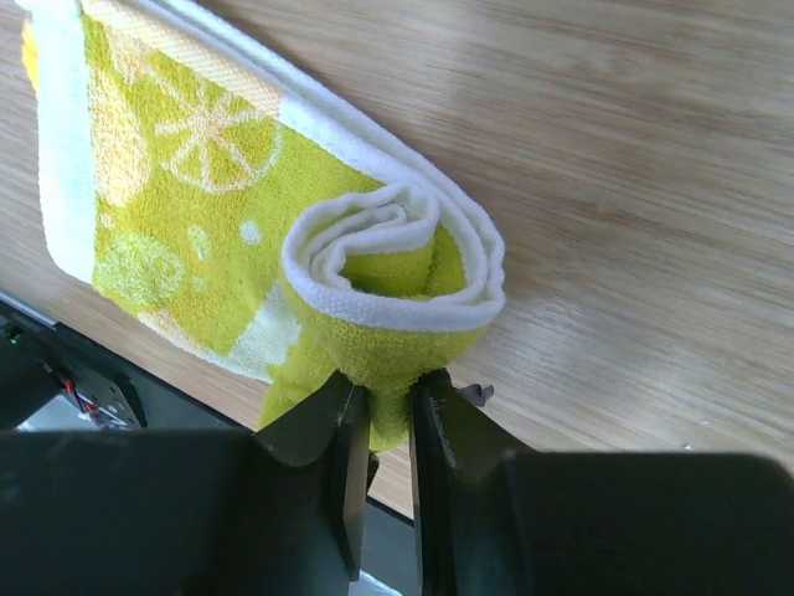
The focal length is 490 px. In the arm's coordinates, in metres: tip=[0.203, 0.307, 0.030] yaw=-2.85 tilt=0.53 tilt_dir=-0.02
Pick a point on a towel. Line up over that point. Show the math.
Towel: pixel (221, 195)
Spot straight below the gripper: (413, 325)
Error right in the image ~ -0.061 m
Error up in the image ~ 0.037 m
Image right, in the arm's axes = (cos(yaw), sin(yaw)) = (cos(-2.85), sin(-2.85)) = (-0.958, -0.287)
Image up, in the arm's axes = (-sin(yaw), cos(yaw)) = (0.287, -0.958)
Move = error right * image right + error up * image up = -0.061 * (-0.958, -0.287) + 0.037 * (0.287, -0.958) = (0.069, -0.018) m
New position = tip + move = (0.203, 0.307) + (0.069, -0.018) = (0.272, 0.289) m
Length of the move = sqrt(0.069**2 + (-0.018)**2) = 0.071 m
Lined up already (within 0.02 m)? 0.071 >= 0.02, so no
